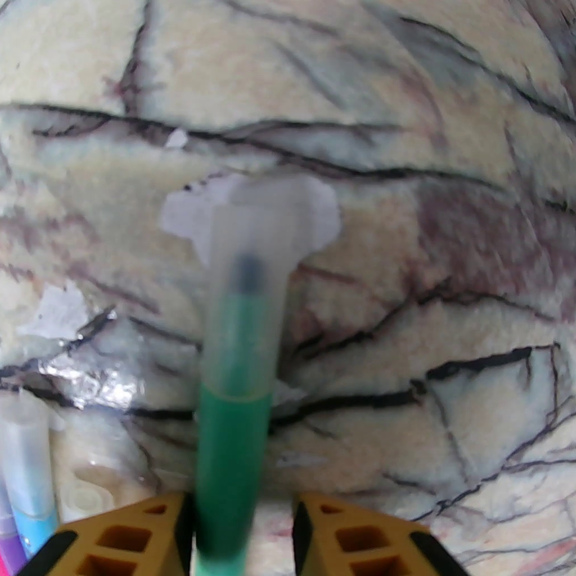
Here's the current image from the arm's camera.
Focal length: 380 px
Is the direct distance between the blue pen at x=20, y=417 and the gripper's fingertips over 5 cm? Yes
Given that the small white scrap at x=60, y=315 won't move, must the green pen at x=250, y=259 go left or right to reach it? Left
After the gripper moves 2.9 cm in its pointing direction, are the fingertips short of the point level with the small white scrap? No
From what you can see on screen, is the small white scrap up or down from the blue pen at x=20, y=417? Up
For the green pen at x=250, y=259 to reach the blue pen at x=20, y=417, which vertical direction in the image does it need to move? Down
